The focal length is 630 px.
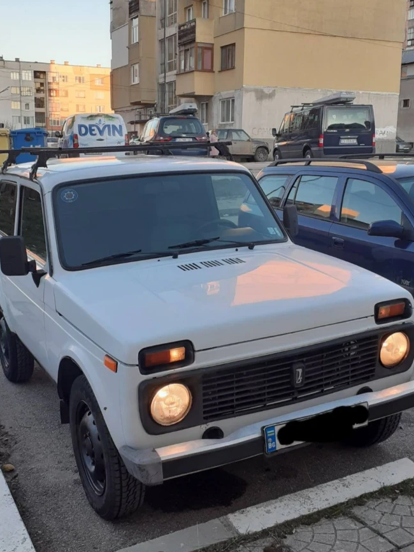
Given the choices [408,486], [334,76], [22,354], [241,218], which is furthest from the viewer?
[334,76]

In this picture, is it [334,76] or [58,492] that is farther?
[334,76]

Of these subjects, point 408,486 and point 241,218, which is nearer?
point 408,486

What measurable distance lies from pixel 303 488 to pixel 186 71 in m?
41.4

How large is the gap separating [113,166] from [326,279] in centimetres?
167

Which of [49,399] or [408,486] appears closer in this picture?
[408,486]

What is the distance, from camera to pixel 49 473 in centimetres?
398

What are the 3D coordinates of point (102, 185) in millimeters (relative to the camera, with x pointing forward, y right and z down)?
(4146, -682, -590)

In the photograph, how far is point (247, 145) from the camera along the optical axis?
30431 mm

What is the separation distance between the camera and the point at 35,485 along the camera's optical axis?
383cm

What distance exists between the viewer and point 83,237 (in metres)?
3.93

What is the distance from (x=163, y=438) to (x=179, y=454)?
12 centimetres

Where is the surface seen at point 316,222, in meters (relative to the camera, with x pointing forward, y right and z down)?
(7.11, 1.23, -0.60)

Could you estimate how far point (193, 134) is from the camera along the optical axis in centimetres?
1999

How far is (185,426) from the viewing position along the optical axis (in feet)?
9.76

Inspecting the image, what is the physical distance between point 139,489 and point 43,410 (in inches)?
77.2

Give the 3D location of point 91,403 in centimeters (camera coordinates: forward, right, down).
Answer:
(324, -60, 65)

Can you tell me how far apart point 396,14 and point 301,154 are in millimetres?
24024

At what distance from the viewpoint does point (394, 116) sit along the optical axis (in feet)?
136

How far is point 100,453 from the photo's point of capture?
3.30 metres

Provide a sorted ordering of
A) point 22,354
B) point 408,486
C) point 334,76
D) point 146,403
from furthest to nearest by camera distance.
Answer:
point 334,76 > point 22,354 > point 408,486 > point 146,403

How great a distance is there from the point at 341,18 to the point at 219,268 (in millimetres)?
40547

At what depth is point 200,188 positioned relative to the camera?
436cm
